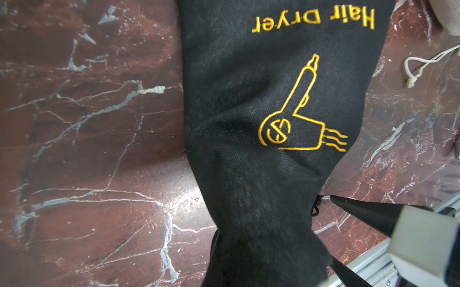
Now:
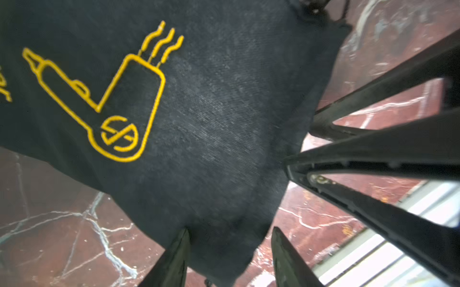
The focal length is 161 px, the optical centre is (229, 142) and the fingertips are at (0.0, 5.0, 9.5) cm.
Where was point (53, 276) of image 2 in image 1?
[86, 262]
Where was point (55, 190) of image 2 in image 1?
[153, 174]
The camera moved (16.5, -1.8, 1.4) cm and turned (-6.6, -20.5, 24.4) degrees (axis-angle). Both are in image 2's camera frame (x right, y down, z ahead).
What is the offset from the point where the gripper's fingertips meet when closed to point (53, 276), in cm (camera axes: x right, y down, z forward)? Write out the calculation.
Same point in image 1: (86, 262)
Lens distortion: small
Without the rotation = (86, 262) rotated by (6.6, 20.5, -24.4) degrees = (213, 247)
Parallax in x = 213 − 53 = 160 px
Pixels from centre = 213 − 229 = -16 px
Depth = (focal length × move right − pixels from centre × move ahead) / parallax = (161 × 16.5 − (-16) × 1.4) / 160 = (2656.5 − (-22.4)) / 160 = 2678.9 / 160 = 16.7 cm
Right of the camera ≈ -18.4 cm
Down from the camera ≈ 13.0 cm
From the fingertips = (right, down, depth) − fingertips = (-18.4, 13.0, 16.7) − (0.0, 5.0, 9.5) = (-18.4, 8.0, 7.2) cm
Between the fingers? no
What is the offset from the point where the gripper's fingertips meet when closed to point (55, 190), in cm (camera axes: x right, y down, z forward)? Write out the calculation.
Same point in image 1: (153, 174)
Lens distortion: small
Without the rotation = (153, 174) rotated by (6.6, 20.5, -24.4) degrees = (229, 168)
Parallax in x = 229 − 55 = 174 px
Pixels from centre = 229 − 229 = 0 px
Depth = (focal length × move right − pixels from centre × move ahead) / parallax = (161 × 16.5 − 0 × 1.4) / 174 = (2656.5 − 0) / 174 = 2656.5 / 174 = 15.3 cm
Right of the camera ≈ -16.6 cm
Down from the camera ≈ 4.3 cm
From the fingertips = (right, down, depth) − fingertips = (-16.6, 4.3, 15.3) − (0.0, 5.0, 9.5) = (-16.6, -0.7, 5.8) cm
Between the fingers? no
